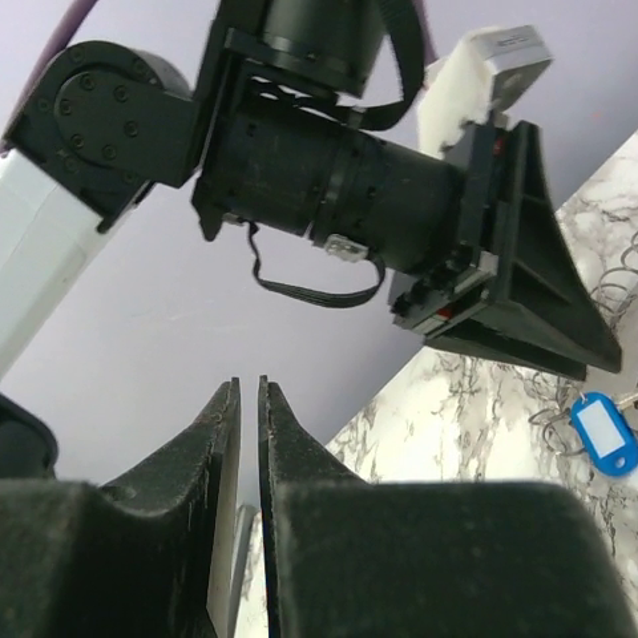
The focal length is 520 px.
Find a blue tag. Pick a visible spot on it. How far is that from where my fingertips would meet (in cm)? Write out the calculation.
Where the fingertips would meet: at (250, 391), depth ≈ 14.9 cm
Blue tag: at (609, 441), depth ≈ 25.6 cm
Forward = object depth - fingertip depth = 25.6 - 14.9 = 10.7 cm
Right of the fingertips ≈ 17.4 cm
Down from the fingertips ≈ 4.0 cm
Straight-line distance = sqrt(forward^2 + right^2 + down^2) = sqrt(10.7^2 + 17.4^2 + 4.0^2) = 20.8 cm
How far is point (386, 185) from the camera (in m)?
0.23
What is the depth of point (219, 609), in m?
0.07
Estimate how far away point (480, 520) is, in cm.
3.2
